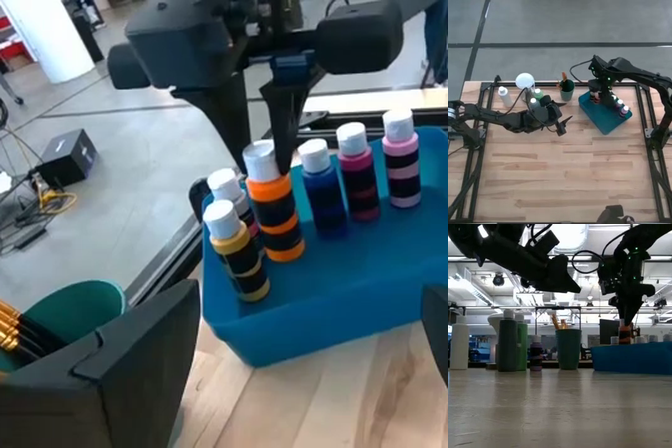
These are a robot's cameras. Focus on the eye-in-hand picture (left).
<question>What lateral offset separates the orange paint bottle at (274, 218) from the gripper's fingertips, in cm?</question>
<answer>Left: 1.1 cm.</answer>
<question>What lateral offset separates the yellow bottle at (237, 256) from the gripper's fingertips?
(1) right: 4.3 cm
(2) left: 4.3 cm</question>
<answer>2</answer>
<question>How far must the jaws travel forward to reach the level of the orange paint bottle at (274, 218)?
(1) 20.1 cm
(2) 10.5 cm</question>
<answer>1</answer>
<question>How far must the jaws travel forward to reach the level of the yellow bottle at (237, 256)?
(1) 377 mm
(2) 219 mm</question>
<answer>2</answer>
